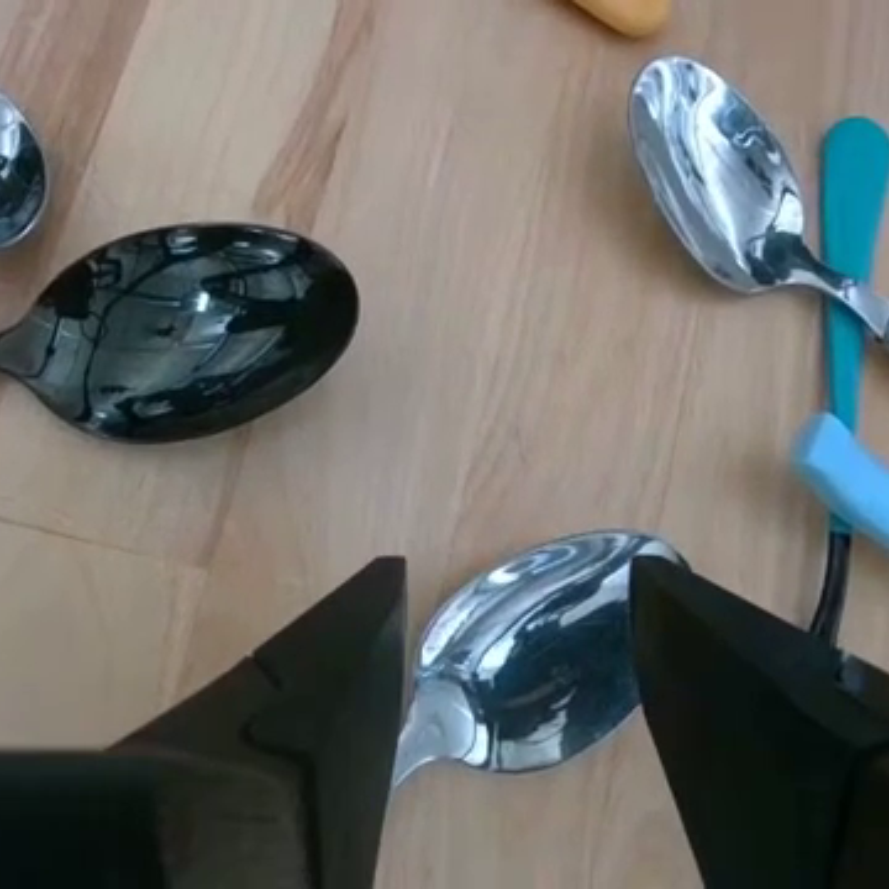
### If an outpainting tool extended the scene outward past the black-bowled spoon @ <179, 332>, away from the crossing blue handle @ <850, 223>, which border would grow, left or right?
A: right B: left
B

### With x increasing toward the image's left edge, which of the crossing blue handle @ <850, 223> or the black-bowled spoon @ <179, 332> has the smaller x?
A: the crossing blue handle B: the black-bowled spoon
A

